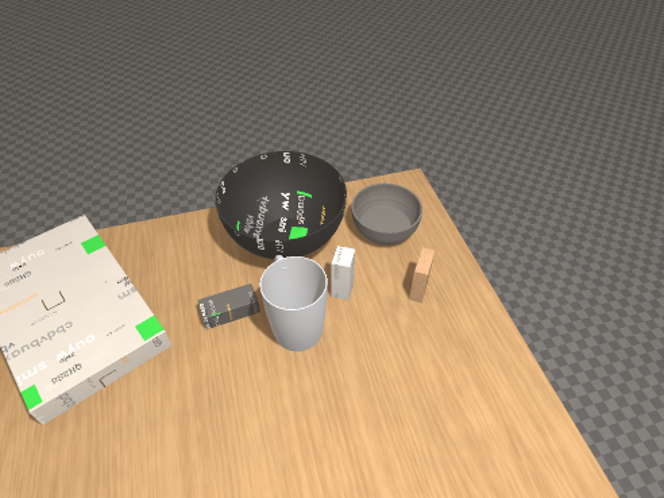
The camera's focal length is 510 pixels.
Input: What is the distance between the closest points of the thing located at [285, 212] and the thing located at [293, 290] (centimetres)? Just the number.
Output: 1.1
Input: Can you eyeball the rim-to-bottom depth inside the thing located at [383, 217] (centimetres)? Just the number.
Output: 3.8
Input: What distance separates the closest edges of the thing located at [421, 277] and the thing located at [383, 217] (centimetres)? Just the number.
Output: 4.8
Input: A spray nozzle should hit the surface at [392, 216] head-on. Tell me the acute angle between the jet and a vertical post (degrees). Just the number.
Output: 1
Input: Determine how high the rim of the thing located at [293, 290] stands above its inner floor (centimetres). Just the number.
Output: 10.1
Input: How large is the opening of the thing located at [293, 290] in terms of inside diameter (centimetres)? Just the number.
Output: 7.5
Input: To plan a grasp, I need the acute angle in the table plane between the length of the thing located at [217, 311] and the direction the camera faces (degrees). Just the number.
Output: 69
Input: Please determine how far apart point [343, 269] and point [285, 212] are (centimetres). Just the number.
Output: 19.1
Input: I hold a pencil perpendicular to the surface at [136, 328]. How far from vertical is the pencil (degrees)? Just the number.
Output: 0
